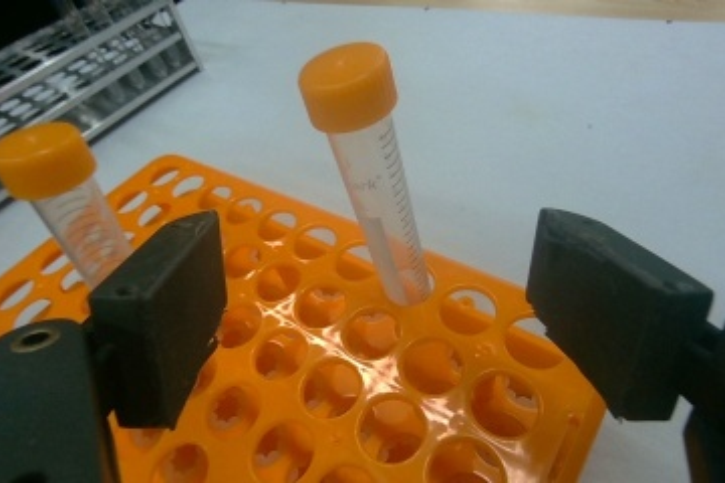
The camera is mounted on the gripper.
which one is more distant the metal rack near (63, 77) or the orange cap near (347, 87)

metal rack

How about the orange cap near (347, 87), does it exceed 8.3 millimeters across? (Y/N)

Y.

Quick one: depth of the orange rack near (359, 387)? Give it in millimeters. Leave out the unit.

132

